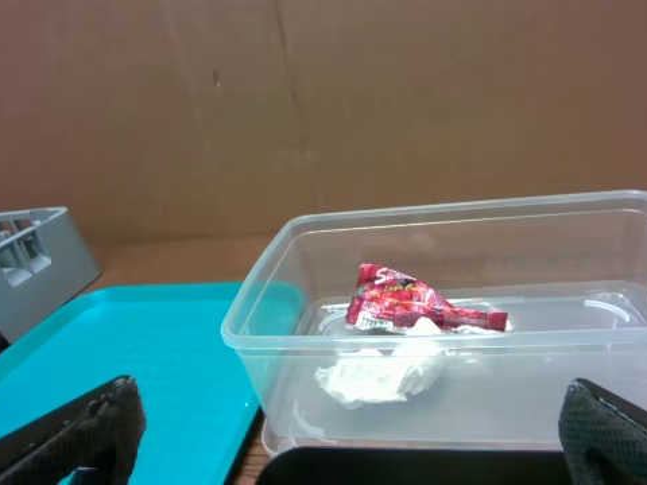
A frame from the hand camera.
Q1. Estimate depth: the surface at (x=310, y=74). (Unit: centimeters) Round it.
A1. About 56 centimeters from the camera.

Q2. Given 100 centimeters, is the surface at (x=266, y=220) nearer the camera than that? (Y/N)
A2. Y

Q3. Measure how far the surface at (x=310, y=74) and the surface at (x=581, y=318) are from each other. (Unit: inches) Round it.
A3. ~16 inches

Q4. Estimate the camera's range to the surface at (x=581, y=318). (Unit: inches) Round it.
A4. 14 inches, roughly.

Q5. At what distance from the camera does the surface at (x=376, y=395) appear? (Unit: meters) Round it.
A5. Somewhere near 0.27 meters.

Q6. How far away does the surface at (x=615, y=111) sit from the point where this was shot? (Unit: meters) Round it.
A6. Somewhere near 0.50 meters.

